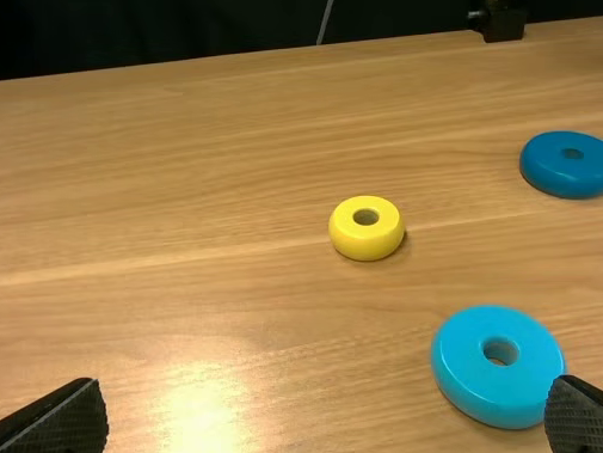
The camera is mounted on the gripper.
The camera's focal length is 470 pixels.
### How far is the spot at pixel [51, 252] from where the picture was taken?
Approximately 0.327m

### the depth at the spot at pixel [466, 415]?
Approximately 0.211m

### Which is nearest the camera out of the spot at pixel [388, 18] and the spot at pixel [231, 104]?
The spot at pixel [231, 104]

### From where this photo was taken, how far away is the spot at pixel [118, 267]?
Approximately 0.310m

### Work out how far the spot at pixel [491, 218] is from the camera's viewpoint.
Approximately 0.314m

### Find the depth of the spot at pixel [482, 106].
Approximately 0.431m

